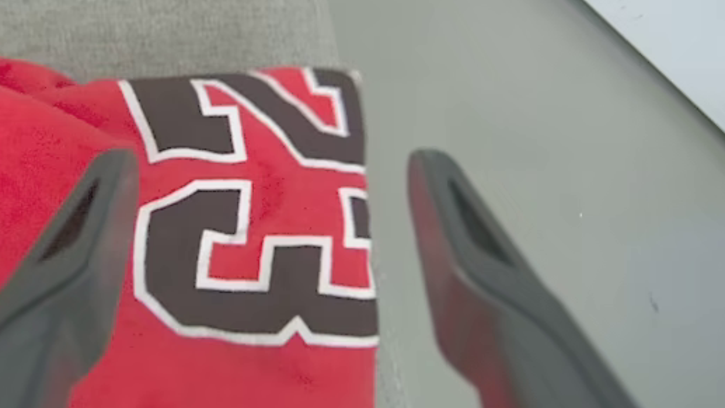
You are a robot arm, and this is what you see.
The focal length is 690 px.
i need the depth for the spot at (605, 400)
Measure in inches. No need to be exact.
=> 3 in.
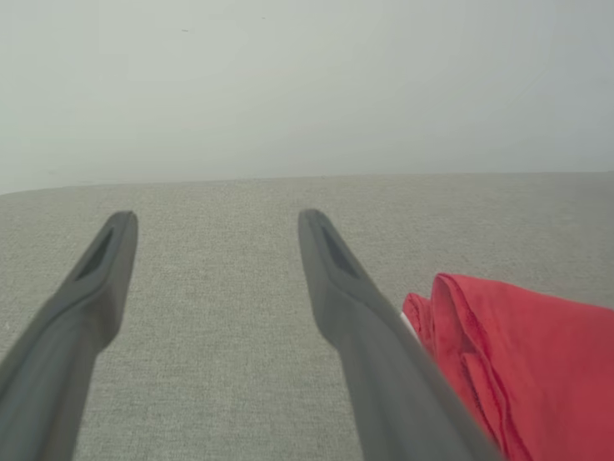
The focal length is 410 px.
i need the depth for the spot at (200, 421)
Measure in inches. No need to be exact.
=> 9 in.
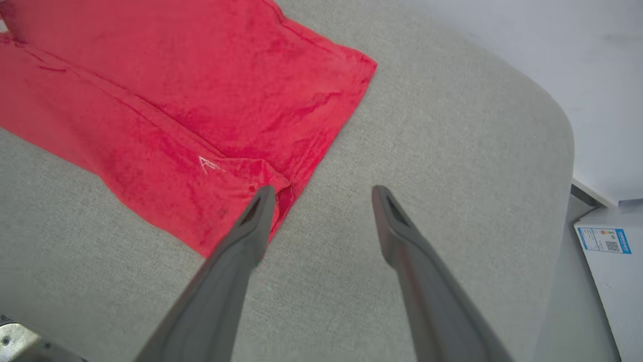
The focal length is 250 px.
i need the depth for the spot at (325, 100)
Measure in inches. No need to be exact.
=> 10 in.
